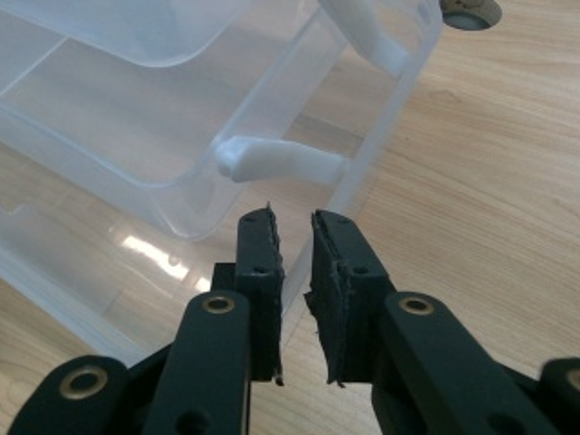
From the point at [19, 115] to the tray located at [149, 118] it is 99 millimetres.
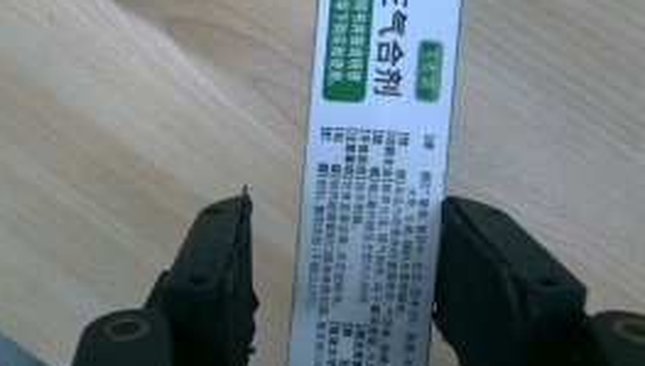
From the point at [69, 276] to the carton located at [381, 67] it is 152 millimetres.
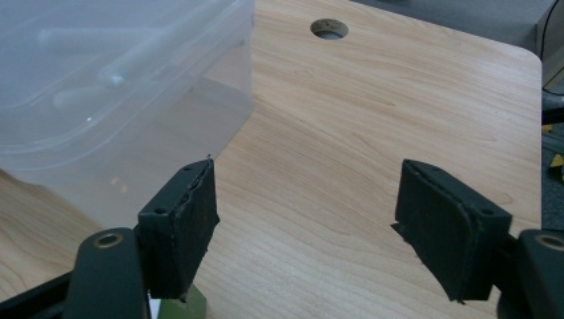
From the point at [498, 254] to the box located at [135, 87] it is 154 millimetres.
